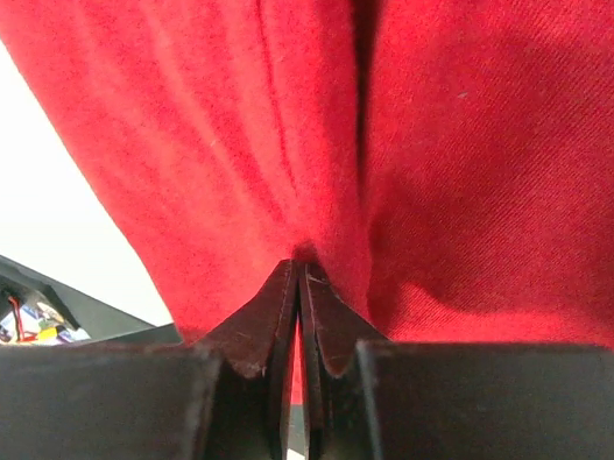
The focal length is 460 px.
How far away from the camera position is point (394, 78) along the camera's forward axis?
91mm

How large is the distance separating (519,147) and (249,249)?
0.097 m

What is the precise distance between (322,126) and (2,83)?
0.520 feet

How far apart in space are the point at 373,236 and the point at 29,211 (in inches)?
9.74

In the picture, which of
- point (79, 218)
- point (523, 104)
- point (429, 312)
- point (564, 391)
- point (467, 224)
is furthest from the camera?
point (79, 218)

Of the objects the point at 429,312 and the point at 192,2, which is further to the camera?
the point at 429,312

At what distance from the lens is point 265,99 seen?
0.344 feet

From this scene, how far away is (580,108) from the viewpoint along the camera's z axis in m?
0.080

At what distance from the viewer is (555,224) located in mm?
98

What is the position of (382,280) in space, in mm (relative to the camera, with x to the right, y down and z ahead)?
(23, 15, 139)

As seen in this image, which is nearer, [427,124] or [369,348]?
[369,348]

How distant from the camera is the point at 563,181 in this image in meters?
0.090

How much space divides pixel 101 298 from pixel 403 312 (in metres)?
0.275

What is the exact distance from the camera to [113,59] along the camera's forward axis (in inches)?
4.81

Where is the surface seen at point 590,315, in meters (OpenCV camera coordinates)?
(0.070, 0.021, 0.113)

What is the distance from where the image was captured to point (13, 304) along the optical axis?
17.77 inches

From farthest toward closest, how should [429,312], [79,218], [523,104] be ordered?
[79,218], [429,312], [523,104]

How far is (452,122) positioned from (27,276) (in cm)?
41.8

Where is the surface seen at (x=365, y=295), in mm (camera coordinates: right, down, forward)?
(18, 21, 146)

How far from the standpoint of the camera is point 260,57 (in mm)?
97

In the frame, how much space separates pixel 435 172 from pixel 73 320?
1.436 ft

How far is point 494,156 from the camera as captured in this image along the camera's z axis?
0.093 m

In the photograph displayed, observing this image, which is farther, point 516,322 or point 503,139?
point 516,322
